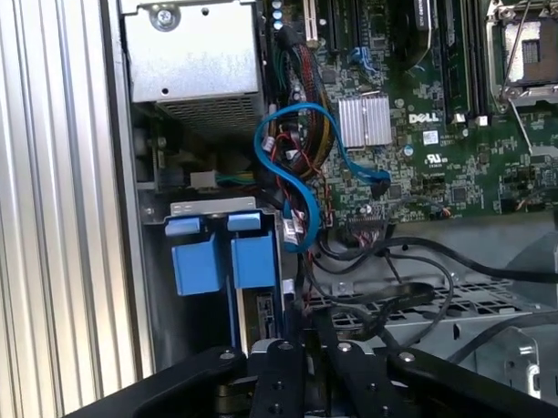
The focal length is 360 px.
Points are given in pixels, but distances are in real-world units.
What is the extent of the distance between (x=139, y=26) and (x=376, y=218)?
236 mm

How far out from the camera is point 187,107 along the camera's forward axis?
0.620 feet

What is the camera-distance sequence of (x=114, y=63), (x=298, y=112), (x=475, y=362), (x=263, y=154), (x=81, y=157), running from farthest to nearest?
(x=81, y=157) > (x=298, y=112) > (x=475, y=362) > (x=263, y=154) > (x=114, y=63)

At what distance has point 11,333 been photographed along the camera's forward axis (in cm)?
34.0

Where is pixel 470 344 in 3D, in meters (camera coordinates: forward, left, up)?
(0.234, -0.125, -0.089)

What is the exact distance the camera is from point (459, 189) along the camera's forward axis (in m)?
0.327

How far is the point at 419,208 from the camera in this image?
12.84 inches

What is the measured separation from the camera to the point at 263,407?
7.7 centimetres

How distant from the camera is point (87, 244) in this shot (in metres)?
0.341

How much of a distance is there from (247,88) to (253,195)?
108 mm

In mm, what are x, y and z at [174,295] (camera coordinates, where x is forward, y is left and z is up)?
(227, 66, -55)

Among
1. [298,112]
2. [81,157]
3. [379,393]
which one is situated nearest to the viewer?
[379,393]

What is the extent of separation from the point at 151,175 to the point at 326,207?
0.168 m

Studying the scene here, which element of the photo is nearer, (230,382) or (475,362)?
(230,382)

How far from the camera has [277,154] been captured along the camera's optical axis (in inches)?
10.84

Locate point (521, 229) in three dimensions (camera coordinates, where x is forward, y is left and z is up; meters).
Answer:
(0.339, -0.228, -0.019)

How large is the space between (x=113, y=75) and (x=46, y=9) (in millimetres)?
250

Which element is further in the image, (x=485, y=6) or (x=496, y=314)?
(x=485, y=6)

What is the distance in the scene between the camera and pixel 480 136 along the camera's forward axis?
1.070 feet

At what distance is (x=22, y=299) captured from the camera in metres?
0.339

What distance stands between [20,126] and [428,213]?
1.277 ft

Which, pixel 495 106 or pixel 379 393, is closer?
pixel 379 393

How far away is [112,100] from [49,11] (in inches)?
9.95
